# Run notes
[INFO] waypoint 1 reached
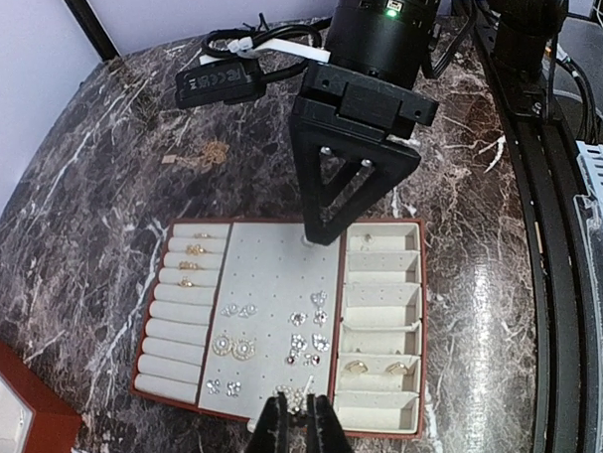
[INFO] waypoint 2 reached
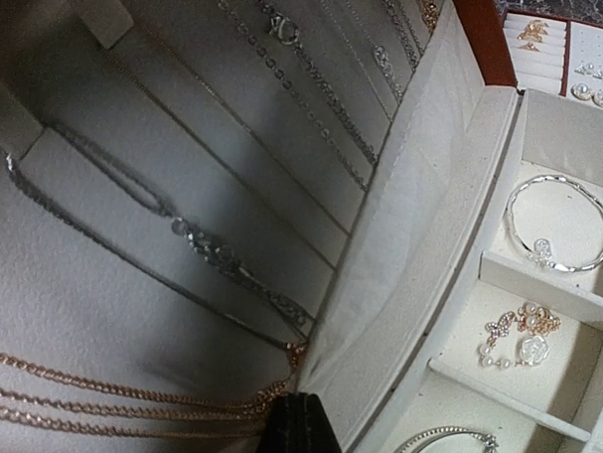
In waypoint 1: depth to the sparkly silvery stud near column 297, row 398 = 19.7 centimeters
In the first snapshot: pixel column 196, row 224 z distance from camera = 28.6 centimeters
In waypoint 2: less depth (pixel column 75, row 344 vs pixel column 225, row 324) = pixel column 75, row 344
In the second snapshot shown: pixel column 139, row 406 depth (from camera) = 7.4 centimeters
